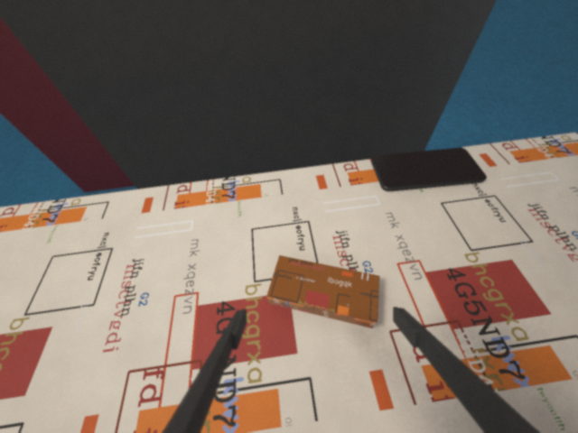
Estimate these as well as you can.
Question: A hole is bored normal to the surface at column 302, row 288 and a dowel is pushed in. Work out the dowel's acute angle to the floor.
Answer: Approx. 90 degrees.

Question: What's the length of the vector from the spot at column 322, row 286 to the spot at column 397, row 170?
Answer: Approx. 21 cm.

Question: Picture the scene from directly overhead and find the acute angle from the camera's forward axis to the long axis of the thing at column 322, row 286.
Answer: Approx. 72 degrees.

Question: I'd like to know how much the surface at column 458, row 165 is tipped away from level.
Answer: Approx. 0 degrees.

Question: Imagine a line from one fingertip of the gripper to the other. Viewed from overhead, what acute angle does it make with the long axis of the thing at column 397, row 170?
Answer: Approx. 4 degrees.

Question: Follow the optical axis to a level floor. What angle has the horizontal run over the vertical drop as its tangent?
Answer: Approx. 36 degrees.

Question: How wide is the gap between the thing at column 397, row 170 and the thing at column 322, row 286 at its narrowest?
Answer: Approx. 14 cm.

